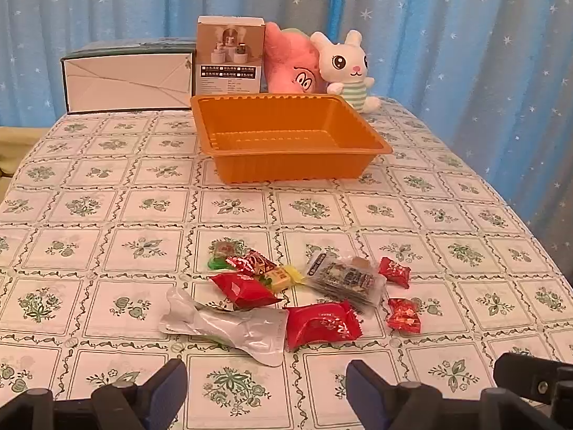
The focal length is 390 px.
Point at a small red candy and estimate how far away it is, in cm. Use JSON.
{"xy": [392, 270], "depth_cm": 41.6}
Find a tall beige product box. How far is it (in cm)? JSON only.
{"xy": [229, 44], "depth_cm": 67.7}
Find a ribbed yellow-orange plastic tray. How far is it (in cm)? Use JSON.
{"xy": [257, 137], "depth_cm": 64.8}
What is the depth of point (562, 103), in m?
0.86
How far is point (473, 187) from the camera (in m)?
0.62
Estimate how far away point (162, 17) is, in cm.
91.0
